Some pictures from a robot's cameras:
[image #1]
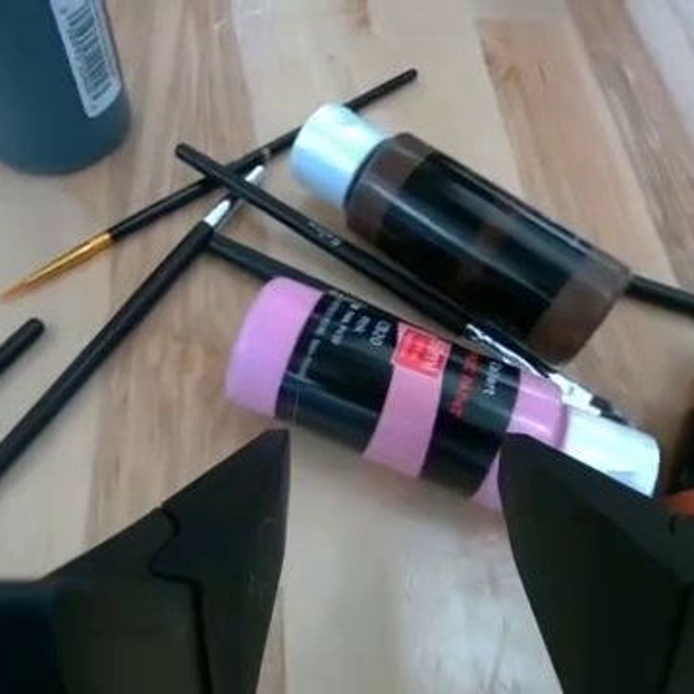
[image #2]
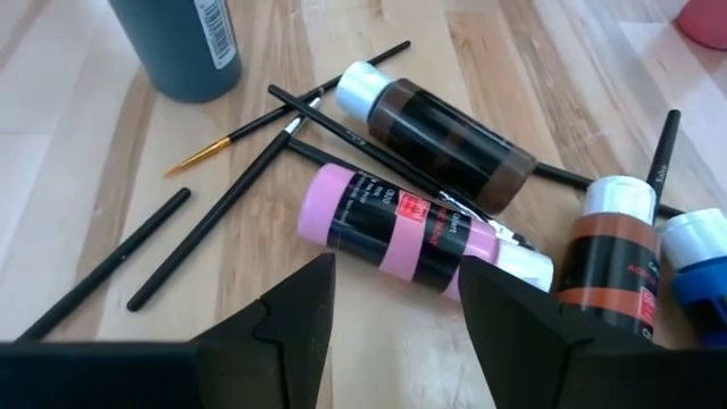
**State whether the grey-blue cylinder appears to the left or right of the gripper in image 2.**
left

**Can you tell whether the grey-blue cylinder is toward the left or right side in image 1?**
left

